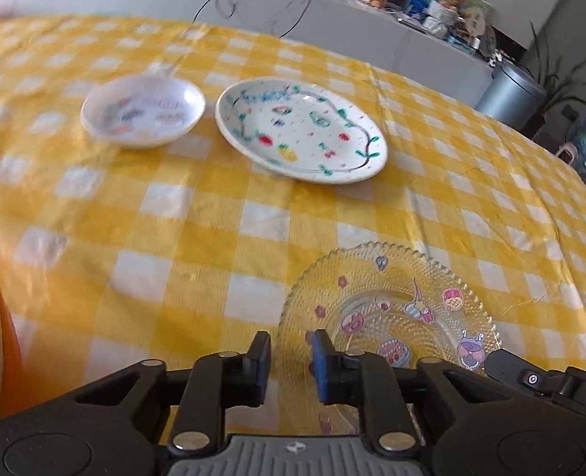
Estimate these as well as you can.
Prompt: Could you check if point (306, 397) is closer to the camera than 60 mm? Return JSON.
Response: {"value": false}

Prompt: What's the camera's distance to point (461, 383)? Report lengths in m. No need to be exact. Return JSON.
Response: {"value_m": 0.08}

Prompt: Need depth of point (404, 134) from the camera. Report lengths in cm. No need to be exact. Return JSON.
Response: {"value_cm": 34}

